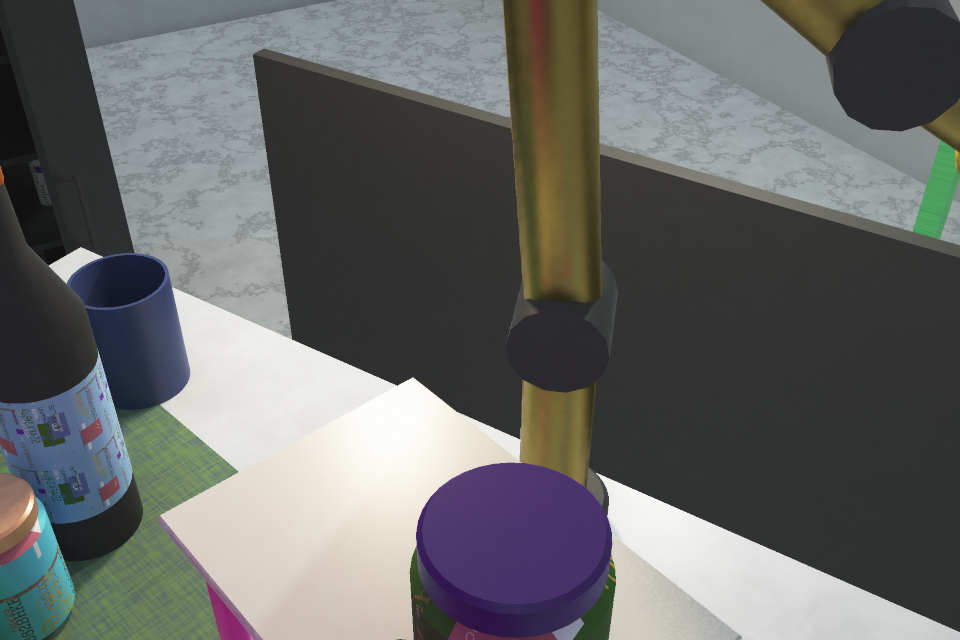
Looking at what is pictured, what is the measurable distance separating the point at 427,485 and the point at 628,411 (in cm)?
66.6

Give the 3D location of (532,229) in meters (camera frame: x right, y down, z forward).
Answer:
(0.030, -0.051, 0.576)

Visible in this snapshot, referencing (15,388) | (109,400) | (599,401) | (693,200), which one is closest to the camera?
(15,388)

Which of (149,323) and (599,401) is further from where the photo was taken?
(599,401)

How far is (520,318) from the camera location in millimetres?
602

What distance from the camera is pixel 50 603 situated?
0.658m

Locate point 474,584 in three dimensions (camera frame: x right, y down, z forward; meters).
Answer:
(-0.002, 0.077, 0.297)

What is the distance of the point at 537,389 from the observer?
0.647 m

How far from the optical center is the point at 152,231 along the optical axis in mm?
2545

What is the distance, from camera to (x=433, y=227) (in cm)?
116.9

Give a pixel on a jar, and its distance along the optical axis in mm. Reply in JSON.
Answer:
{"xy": [512, 558], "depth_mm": 305}

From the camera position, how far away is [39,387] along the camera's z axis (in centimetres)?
62.8

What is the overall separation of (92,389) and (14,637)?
0.541 ft

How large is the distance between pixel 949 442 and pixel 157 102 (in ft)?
8.956

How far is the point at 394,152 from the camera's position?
114.1 centimetres

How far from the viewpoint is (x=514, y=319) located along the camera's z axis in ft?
2.003

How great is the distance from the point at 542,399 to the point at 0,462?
1.468 ft

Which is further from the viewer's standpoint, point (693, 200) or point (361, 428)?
point (693, 200)
